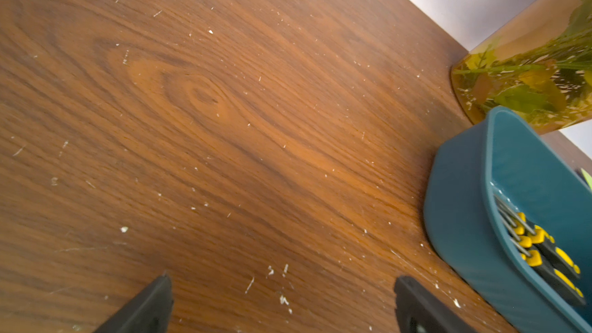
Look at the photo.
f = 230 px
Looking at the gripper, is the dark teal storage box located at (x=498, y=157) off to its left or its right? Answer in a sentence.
To bring the tool in line with the dark teal storage box located at (x=498, y=157), nudge it right.
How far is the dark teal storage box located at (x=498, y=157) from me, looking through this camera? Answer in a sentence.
Looking through the camera, the dark teal storage box located at (x=498, y=157) is about 25.7 cm away.
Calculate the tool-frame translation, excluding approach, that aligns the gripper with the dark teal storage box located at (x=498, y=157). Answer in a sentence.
In the tool frame, pointing the fingers straight at the dark teal storage box located at (x=498, y=157) calls for a shift of 24.6 cm right and 3.4 cm down.
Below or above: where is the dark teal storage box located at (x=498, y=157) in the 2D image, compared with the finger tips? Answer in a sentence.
The dark teal storage box located at (x=498, y=157) appears above the finger tips in the 2D image.
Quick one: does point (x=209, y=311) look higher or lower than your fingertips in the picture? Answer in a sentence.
In the picture, point (x=209, y=311) appears lower than the fingertips.
